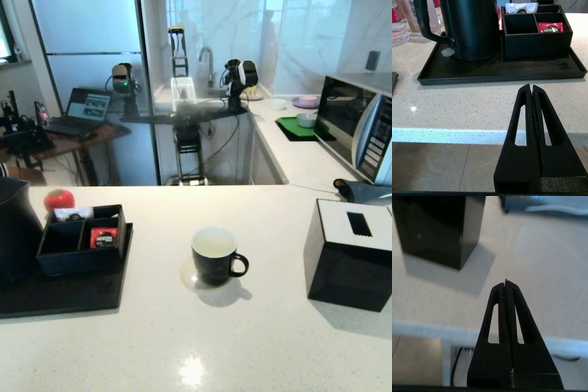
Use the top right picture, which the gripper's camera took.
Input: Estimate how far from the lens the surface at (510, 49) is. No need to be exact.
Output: 43 cm
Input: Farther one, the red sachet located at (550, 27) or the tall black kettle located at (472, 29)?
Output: the red sachet
